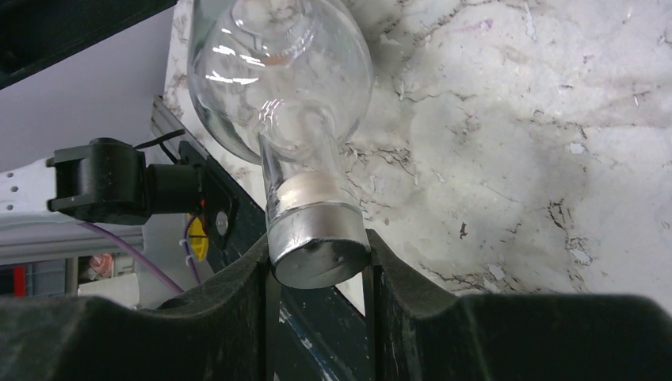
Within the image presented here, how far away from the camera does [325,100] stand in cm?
15.0

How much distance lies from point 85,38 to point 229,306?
156 mm

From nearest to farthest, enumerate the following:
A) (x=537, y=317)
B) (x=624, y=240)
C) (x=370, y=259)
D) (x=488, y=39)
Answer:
1. (x=537, y=317)
2. (x=370, y=259)
3. (x=624, y=240)
4. (x=488, y=39)

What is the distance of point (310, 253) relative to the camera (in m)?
0.11

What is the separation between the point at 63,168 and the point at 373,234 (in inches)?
14.45

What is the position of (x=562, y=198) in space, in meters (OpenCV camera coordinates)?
(0.098, 0.003, 0.150)

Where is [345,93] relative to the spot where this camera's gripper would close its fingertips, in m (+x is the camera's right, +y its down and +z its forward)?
(0.009, -0.064, 0.006)

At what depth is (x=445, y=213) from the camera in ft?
0.63

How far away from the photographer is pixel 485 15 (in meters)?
0.17

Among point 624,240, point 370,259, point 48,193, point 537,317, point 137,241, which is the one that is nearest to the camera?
point 537,317

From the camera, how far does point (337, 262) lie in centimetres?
11.0

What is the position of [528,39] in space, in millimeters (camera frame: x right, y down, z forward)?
(89, -71, 159)

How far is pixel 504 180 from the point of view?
168 mm

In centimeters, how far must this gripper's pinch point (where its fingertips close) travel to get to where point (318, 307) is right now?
15.2

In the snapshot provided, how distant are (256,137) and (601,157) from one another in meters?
0.14

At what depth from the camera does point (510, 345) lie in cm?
3.1

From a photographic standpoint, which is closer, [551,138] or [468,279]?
[551,138]

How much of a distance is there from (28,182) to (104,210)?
7.5cm

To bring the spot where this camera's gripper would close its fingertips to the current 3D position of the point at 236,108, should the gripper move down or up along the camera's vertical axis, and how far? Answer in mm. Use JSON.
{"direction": "up", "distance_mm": 56}

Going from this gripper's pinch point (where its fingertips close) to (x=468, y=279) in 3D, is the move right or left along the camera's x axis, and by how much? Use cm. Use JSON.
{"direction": "right", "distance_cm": 7.5}

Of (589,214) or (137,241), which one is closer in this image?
(589,214)

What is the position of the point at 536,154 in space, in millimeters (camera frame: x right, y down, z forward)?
(91, -18, 157)

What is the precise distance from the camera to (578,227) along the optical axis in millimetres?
145

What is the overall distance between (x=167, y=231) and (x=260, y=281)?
0.56 metres

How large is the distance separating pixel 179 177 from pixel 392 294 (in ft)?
1.31

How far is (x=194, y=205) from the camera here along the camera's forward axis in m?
0.44

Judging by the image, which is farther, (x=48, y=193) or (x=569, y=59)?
(x=48, y=193)
